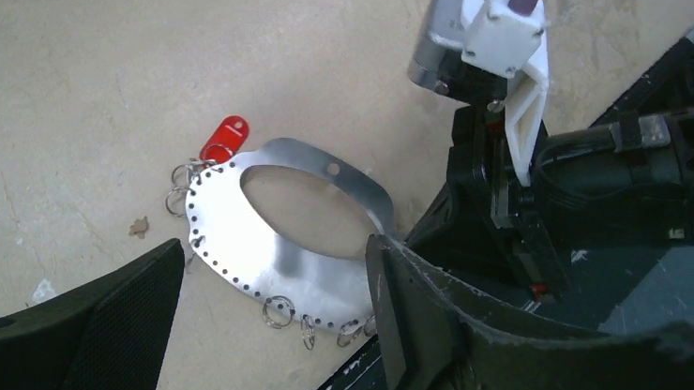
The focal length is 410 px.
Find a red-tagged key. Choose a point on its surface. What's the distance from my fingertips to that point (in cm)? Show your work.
Where the fingertips would meet: pixel (281, 240), depth ≈ 14.8 cm
Red-tagged key: pixel (228, 138), depth ≈ 31.5 cm
Ahead = object depth - fingertip depth = 31.5 - 14.8 = 16.7 cm
Right of the fingertips ≈ -5.0 cm
Down from the fingertips ≈ -5.2 cm
Total distance = √(ahead² + right² + down²) = √(16.7² + (-5.0)² + (-5.2)²) = 18.2 cm
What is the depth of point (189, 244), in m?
0.298
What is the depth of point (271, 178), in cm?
31.4
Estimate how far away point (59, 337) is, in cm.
6.7
